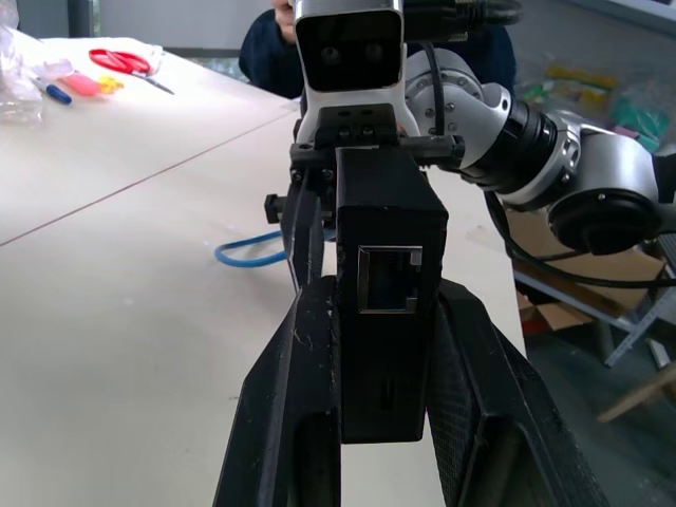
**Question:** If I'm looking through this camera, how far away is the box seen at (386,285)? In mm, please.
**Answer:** 80 millimetres.

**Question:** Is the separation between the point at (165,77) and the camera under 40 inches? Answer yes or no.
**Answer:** Yes.

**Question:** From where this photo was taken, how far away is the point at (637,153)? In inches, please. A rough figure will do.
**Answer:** 10 inches.

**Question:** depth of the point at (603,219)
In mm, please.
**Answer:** 260 millimetres.

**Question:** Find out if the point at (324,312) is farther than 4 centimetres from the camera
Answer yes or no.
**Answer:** Yes.

